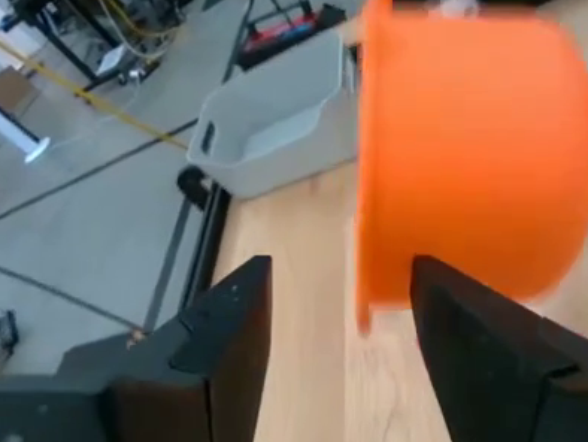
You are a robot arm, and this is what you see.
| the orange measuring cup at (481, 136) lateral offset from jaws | right: 2.7 cm |
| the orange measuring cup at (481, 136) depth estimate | 10.0 cm |
